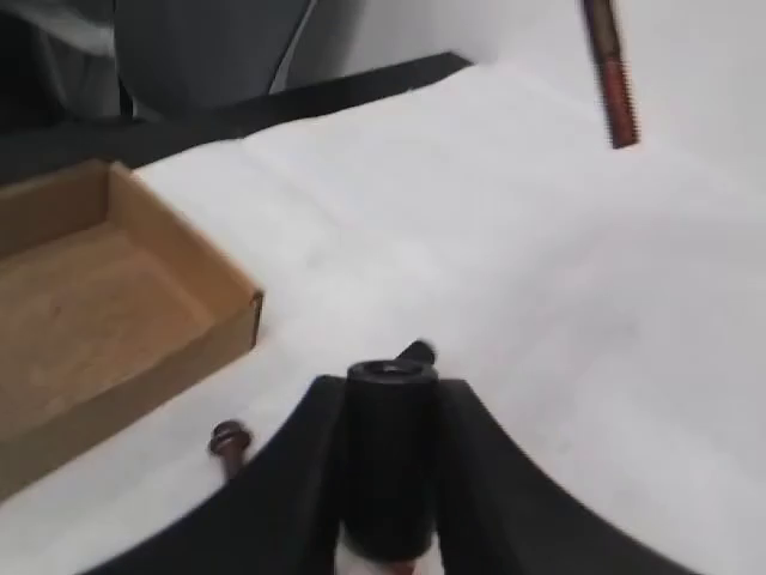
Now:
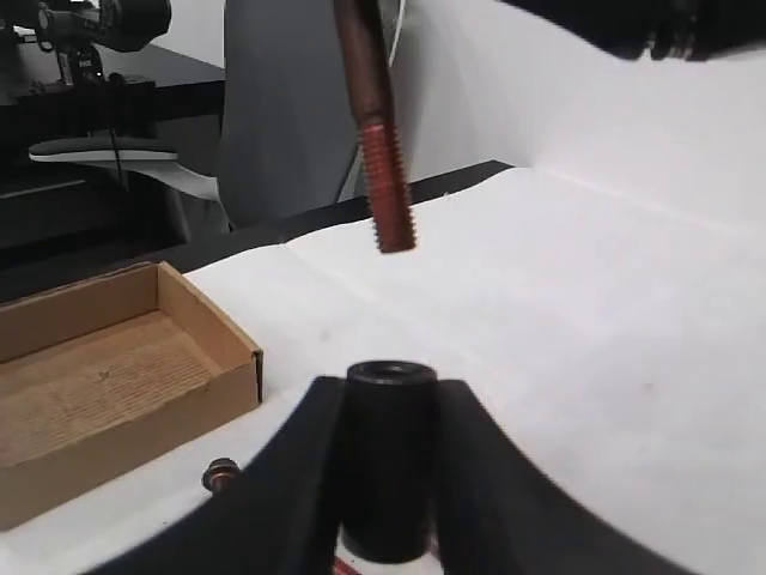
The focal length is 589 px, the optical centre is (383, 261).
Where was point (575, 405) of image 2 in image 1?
[574, 346]
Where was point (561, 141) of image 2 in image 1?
[528, 40]
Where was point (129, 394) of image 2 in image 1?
[95, 334]
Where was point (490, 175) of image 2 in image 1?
[452, 71]
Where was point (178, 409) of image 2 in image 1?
[175, 363]
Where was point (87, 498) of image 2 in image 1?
[74, 468]
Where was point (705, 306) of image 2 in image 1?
[675, 238]
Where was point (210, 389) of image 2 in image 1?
[208, 339]
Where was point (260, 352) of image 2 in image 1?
[259, 296]
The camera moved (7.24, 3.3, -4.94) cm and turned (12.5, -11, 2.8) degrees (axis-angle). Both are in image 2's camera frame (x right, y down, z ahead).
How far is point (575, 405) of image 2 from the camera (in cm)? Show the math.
In image 1: (574, 346)
Lens distortion: small
Without the rotation = (574, 346) rotated by (-12.5, 11, -2.8) degrees = (734, 484)
Parallax in x = 734 - 575 = 159 px
Pixels from centre = 734 - 383 = 351 px
Depth = (focal length * move right - pixels from centre * move ahead) / parallax = (589 * 7.24 - 351 * (-4.94)) / 159 = (4264.36 - (-1733.94)) / 159 = 5998.3 / 159 = 37.7 cm
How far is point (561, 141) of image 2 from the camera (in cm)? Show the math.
In image 1: (528, 40)
Lens distortion: small
Without the rotation = (528, 40) rotated by (-12.5, 11, -2.8) degrees = (635, 159)
Parallax in x = 635 - 561 = 74 px
Pixels from centre = 635 - 383 = 252 px
Depth = (focal length * move right - pixels from centre * move ahead) / parallax = (589 * 7.24 - 252 * (-4.94)) / 74 = (4264.36 - (-1244.88)) / 74 = 5509.24 / 74 = 74.4 cm
